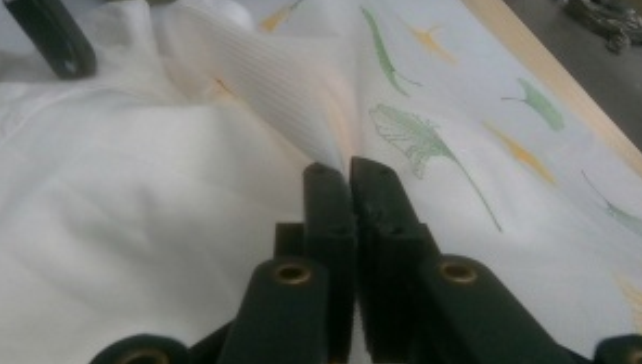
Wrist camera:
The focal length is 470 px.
Find the difference in distance from the camera, pixel [567, 18] versus pixel [31, 222].
Options: 0.366 m | 1.647 m | 0.776 m | 0.172 m
1.647 m
Distance of pixel [85, 89] relative to pixel [98, 61]?
0.016 m.
Distance of pixel [365, 187] from the lens?
Options: 0.100 m | 0.444 m | 0.211 m | 0.048 m
0.100 m
By what amount is pixel [98, 61] deeper than pixel [382, 230]?
Options: 0.470 m | 0.244 m | 0.127 m
0.127 m
Has pixel [85, 89] got more than 0.14 m of space between it and the camera?
Options: Yes | No
Yes
Please compute the straight-line distance between pixel [365, 187] and pixel [31, 222].
Options: 0.147 m | 0.242 m
0.147 m
How far away does pixel [623, 174] sit from the point where this was shot?
Options: 0.263 m | 0.174 m | 0.115 m | 0.396 m
0.396 m
